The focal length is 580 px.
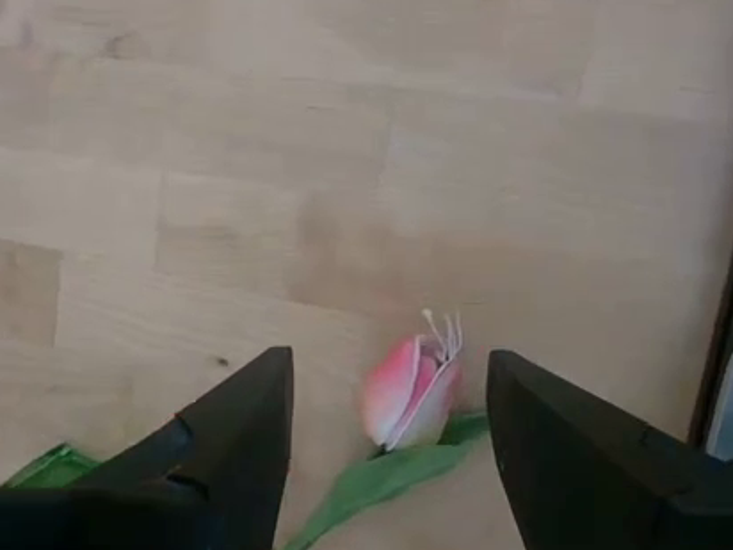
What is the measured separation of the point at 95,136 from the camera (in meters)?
0.27

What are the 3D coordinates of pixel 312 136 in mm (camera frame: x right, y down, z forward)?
(-24, -60, 247)

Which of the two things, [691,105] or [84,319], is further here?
[84,319]

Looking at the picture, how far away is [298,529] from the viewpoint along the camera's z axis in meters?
0.26

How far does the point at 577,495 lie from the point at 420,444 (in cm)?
15.4

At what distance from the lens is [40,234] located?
0.918 feet

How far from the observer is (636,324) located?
8.96 inches

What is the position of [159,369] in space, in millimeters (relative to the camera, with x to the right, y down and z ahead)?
(-100, 45, 272)

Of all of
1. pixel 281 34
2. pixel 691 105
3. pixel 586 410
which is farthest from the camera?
pixel 281 34

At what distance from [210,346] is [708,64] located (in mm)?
233

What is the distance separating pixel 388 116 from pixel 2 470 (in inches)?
10.73

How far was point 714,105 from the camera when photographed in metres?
0.22

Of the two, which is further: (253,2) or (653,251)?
(253,2)

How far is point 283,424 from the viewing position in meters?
0.09

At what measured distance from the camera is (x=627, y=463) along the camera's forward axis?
0.217 ft

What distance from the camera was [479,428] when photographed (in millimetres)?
238

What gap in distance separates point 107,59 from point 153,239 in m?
0.09
